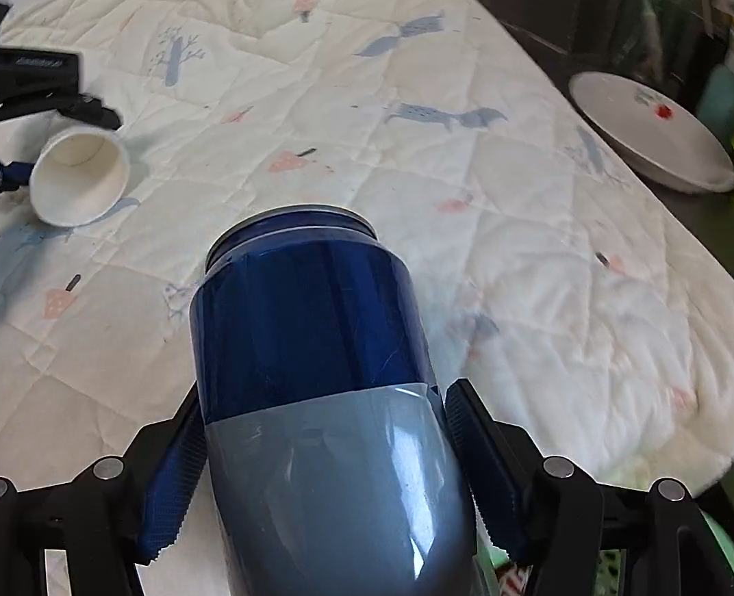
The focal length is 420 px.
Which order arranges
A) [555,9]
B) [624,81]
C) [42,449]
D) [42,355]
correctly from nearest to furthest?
[42,449] → [42,355] → [624,81] → [555,9]

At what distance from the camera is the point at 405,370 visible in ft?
0.315

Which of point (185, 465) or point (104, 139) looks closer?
point (185, 465)

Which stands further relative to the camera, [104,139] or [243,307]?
[104,139]

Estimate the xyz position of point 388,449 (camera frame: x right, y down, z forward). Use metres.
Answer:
(0.005, 0.031, 0.083)

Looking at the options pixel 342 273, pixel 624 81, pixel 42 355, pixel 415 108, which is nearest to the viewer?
pixel 342 273

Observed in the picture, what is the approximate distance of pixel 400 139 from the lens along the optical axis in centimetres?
28.2

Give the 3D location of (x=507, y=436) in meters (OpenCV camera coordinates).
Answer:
(0.033, 0.032, 0.090)

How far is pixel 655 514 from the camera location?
62 millimetres

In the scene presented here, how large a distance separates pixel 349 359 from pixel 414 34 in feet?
1.130

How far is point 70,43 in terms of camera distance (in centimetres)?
28.4

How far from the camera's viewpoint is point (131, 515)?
6.3 cm

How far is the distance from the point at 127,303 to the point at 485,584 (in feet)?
0.700

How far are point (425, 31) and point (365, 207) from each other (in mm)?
207

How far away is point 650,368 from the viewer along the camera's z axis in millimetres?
183

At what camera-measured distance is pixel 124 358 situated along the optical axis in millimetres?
186

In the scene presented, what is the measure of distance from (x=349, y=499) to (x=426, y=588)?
2.7 centimetres

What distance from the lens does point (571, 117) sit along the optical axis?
28.7 centimetres

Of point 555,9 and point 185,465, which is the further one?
point 555,9

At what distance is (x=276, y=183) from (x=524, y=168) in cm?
16.8

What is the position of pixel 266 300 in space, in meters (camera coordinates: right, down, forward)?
(-0.023, 0.001, 0.094)

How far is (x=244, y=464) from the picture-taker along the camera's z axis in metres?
0.083

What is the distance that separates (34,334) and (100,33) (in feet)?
1.016
